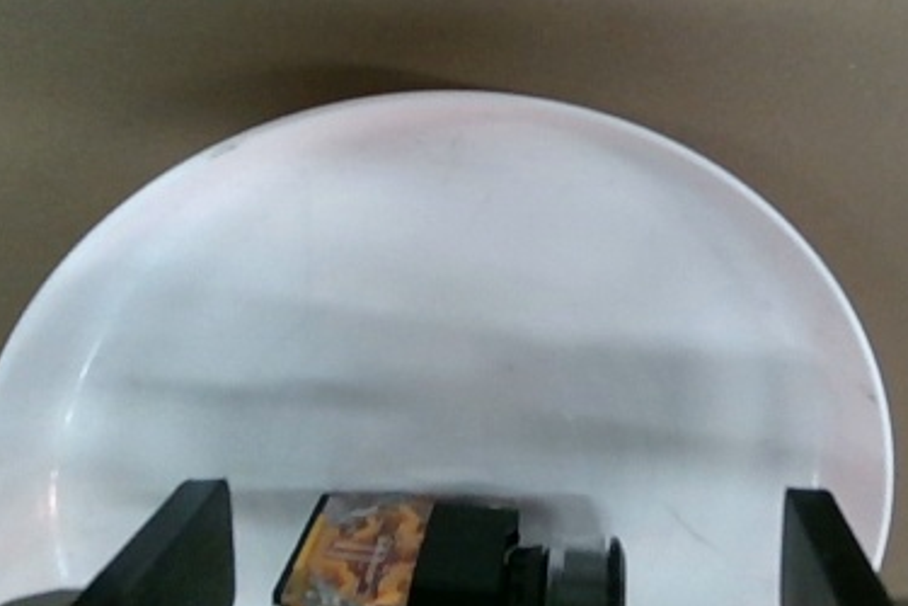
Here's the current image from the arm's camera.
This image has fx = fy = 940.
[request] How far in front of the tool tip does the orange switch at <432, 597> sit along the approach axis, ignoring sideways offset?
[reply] about 0.5 inches
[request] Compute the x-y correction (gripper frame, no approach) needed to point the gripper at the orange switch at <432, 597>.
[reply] left by 0.7 inches, down by 0.9 inches
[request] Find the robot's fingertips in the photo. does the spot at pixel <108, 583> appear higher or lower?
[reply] lower
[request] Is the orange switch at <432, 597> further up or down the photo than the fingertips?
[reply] down
